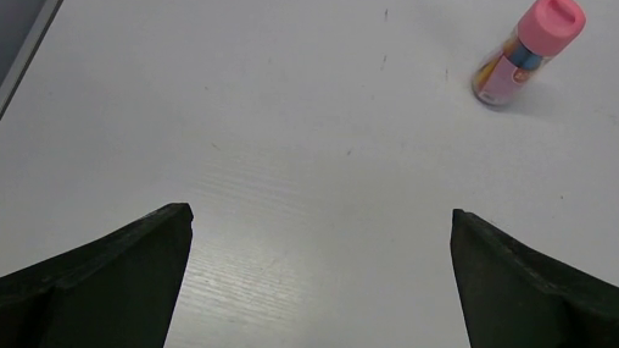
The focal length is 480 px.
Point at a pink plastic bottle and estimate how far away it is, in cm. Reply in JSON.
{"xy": [555, 18], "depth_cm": 36.1}
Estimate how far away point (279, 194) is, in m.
0.406
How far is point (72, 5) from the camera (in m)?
0.436
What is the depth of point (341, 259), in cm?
39.6
